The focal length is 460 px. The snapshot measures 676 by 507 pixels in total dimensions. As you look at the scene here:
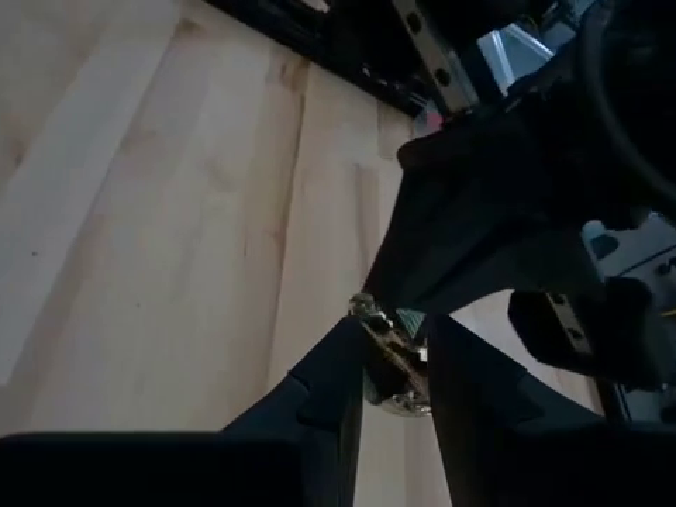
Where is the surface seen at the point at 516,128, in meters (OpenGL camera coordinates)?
(0.054, 0.038, -0.139)

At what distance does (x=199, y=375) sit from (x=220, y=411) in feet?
0.084

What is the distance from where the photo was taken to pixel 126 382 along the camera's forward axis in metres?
0.257

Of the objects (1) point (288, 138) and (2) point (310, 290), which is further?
(1) point (288, 138)

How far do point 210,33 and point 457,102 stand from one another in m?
0.375

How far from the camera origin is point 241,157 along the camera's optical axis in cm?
39.0

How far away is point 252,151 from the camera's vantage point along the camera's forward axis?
400mm

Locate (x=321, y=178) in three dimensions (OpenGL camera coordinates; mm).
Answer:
(-15, 71, -431)

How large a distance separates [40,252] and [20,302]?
0.107 ft

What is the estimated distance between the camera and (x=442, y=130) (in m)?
0.162

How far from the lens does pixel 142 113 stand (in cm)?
35.8

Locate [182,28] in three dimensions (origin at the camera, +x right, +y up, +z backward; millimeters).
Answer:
(-147, 213, -432)

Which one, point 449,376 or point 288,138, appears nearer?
point 449,376

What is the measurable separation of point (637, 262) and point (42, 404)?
10.961ft

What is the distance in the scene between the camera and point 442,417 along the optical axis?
3.50 inches

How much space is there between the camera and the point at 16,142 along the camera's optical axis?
29.2cm

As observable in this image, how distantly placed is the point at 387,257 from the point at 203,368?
0.580ft

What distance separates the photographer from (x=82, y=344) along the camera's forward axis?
0.254 metres

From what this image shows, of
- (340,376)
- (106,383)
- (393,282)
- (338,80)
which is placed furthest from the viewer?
(338,80)

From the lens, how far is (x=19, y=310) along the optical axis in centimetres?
24.7

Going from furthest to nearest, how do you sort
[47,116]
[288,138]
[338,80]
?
[338,80] > [288,138] > [47,116]

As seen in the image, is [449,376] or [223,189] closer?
[449,376]

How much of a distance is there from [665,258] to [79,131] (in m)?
3.656
